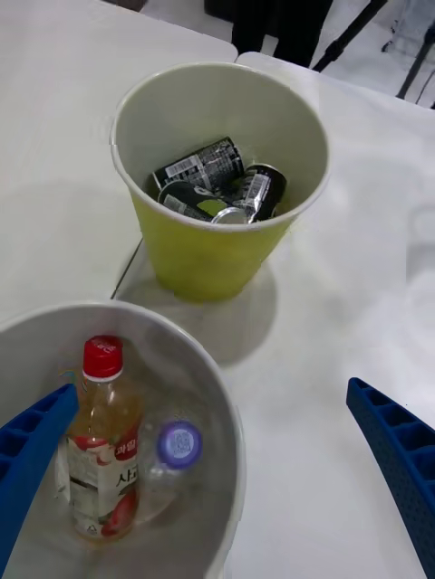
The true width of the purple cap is 3.0 centimetres.
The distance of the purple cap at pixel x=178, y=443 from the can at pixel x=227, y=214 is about 20.0 centimetres.
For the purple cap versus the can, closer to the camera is the purple cap.
